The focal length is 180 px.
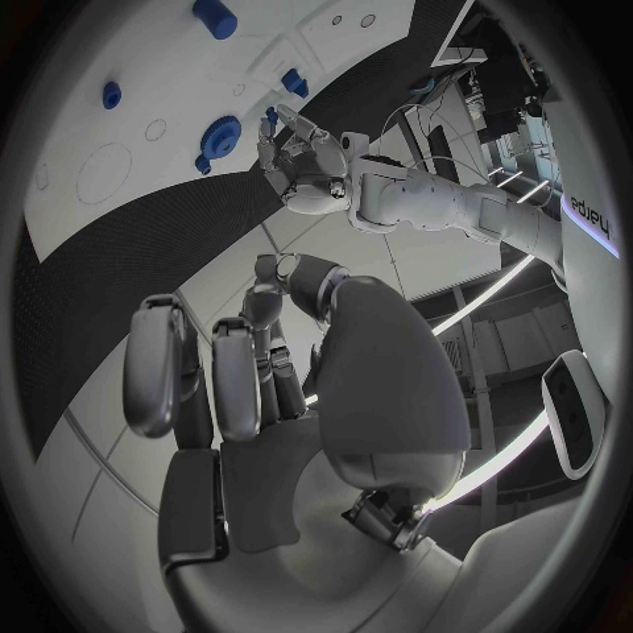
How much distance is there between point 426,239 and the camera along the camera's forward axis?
113.2cm

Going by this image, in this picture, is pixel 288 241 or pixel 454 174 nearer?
pixel 454 174

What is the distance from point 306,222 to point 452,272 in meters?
1.308

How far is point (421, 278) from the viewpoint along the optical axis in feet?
4.309

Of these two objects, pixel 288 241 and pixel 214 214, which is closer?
pixel 214 214

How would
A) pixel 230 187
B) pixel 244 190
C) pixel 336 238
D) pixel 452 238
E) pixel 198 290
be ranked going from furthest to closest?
pixel 336 238 → pixel 198 290 → pixel 452 238 → pixel 244 190 → pixel 230 187

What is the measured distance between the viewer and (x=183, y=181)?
20.8 cm

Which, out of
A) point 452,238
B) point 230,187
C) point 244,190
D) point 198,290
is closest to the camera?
point 230,187

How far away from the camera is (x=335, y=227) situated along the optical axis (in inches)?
58.79

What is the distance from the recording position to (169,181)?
180mm

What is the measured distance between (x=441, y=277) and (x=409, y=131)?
0.954 m

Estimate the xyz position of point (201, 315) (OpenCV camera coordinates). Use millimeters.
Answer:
(-929, 2, 1323)

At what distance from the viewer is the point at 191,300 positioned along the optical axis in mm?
1207

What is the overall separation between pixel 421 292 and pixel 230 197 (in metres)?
1.504

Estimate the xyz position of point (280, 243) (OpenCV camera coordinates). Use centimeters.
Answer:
(-31.3, -57.6, 169.3)

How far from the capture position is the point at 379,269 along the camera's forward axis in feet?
4.874

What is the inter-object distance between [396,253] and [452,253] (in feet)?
1.520

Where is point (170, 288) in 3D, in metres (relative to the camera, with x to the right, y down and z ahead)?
(-0.604, -0.094, 0.617)

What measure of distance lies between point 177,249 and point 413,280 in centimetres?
157.3

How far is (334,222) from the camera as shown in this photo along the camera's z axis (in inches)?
58.44

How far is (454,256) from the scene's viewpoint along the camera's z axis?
3.506ft

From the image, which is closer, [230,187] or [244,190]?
[230,187]

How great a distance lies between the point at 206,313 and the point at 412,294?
1794 millimetres
